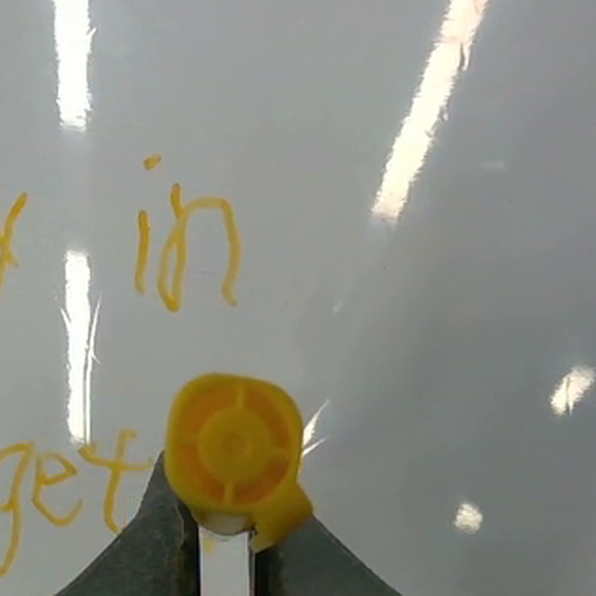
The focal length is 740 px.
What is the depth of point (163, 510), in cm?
12.7
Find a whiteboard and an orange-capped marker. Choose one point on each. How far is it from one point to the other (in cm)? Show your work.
Whiteboard: pixel (520, 173), depth ≈ 18.7 cm
Orange-capped marker: pixel (233, 441), depth ≈ 6.9 cm
Gap in the image plane ≈ 9.3 cm
Depth gap = 18.7 − 6.9 = 11.8 cm
Total distance = √(gap in the image plane² + depth gap²) = √(9.3² + 11.8²) = 15.0 cm
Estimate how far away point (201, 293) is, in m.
0.22
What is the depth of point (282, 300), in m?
0.21
